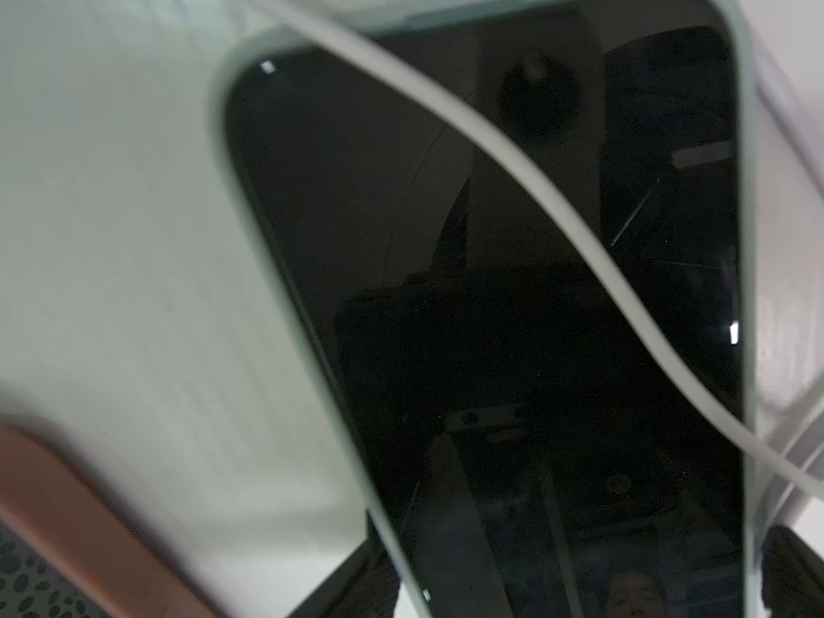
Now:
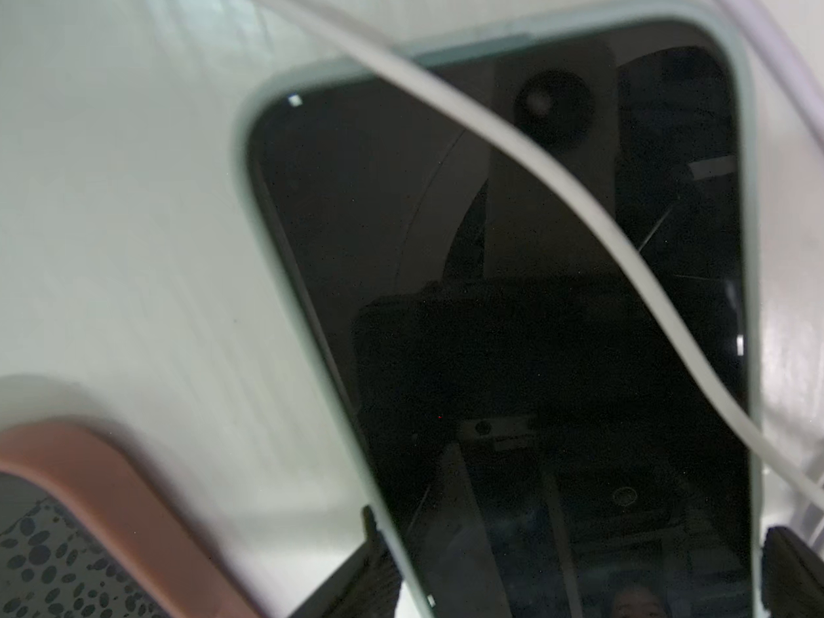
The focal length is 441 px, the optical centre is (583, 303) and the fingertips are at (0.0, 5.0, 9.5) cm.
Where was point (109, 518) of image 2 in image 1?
[46, 525]
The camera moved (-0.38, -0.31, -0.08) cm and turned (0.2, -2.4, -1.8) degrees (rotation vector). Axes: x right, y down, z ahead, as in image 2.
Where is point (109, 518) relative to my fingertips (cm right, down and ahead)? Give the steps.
Same point in image 1: (46, 525)
Lens distortion: small
Corrected for the turn = (46, 525) rotated by (-0.2, 2.4, 1.8) degrees = (83, 500)
Parallax in x = 83 − 109 = -26 px
Pixels from centre = 83 − 583 = -500 px
Depth = (focal length × move right − pixels from centre × move ahead) ÷ parallax = (441 × (-0.38) − (-500) × (-0.08)) ÷ (-26) = (-167.58 − 40) ÷ (-26) = -207.58 ÷ (-26) = 8.0 cm
Right of the camera ≈ -8.6 cm
Down from the camera ≈ 3.7 cm
From the fingertips = (right, down, depth) − fingertips = (-8.6, 3.7, 8.0) − (0.0, 5.0, 9.5) = (-8.6, -1.3, -1.5) cm
Between the fingers? no
